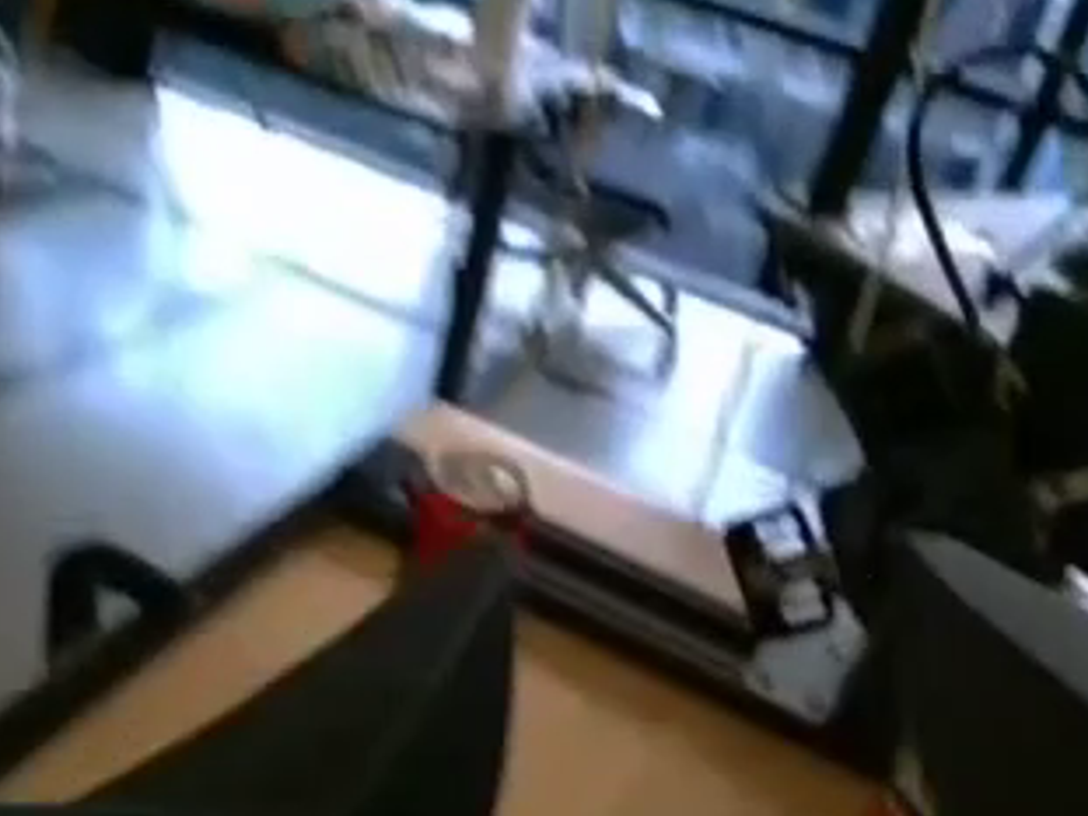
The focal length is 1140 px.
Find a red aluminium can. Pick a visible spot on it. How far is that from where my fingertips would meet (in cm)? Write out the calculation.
Where the fingertips would meet: pixel (703, 577), depth: about 11.0 cm
Red aluminium can: pixel (467, 495), depth: about 58.7 cm
Ahead = object depth - fingertip depth = 58.7 - 11.0 = 47.7 cm
Right of the fingertips: about -7.8 cm
Down from the fingertips: about 4.1 cm
Total distance = sqrt(ahead^2 + right^2 + down^2) = sqrt(47.7^2 + (-7.8)^2 + 4.1^2) = 48.5 cm
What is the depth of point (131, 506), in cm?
202.6
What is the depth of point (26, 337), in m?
2.412
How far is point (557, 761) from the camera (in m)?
0.603
